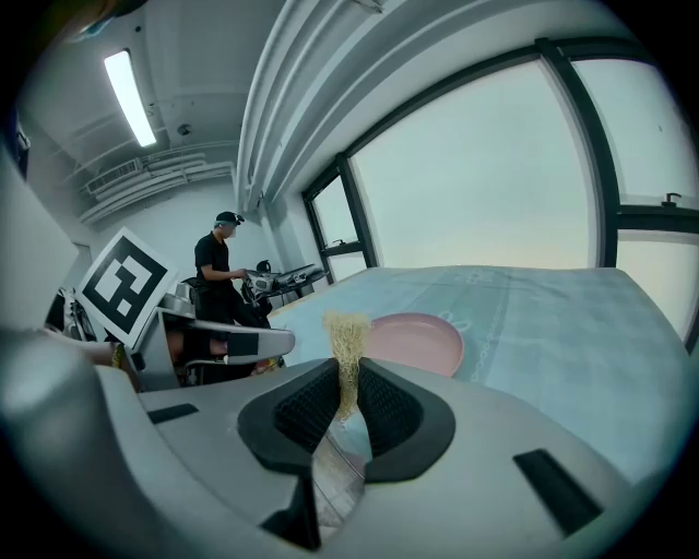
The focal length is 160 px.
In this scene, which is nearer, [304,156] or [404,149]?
[404,149]

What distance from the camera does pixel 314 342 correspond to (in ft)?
1.544

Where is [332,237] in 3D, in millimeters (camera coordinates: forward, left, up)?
(2063, 214, 490)

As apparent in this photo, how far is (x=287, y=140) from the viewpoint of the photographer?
1.171 metres

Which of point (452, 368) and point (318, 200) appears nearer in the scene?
point (452, 368)

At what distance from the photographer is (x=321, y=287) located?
2.293 meters

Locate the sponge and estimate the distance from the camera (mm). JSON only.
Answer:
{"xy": [346, 339], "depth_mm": 108}

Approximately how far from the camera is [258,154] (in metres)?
1.274

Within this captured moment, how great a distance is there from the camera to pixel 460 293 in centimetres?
48.9

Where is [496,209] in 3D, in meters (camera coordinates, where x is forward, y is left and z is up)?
(0.693, -0.809, 0.368)

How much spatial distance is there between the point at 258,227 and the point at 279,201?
74.7 cm

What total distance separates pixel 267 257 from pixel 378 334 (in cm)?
274.7

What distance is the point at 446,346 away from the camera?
0.943ft

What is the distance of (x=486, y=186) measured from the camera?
68.7 cm

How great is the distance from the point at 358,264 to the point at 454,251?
102.5 cm

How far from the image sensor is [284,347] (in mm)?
151

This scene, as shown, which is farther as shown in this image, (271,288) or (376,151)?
(271,288)

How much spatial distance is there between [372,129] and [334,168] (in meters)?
0.580
